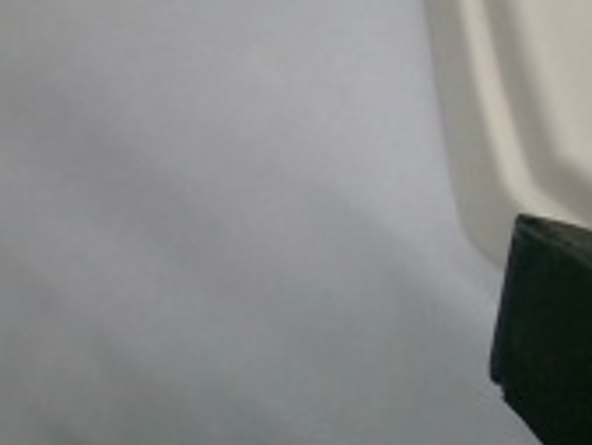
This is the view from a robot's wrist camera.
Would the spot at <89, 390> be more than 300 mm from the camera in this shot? No
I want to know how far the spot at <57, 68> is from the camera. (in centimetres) The depth of the spot at <57, 68> is 16.7 cm.
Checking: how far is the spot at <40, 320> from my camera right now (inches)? Seen from the camera, the spot at <40, 320> lies at a depth of 5.6 in.
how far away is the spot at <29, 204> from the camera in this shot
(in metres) The spot at <29, 204> has a depth from the camera of 0.151 m.
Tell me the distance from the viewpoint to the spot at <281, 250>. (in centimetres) From the lens, the spot at <281, 250> is about 15.6 cm away.
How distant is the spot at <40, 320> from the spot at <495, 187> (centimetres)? Going straight from the spot at <495, 187> to the spot at <40, 320> covers 9.0 cm.
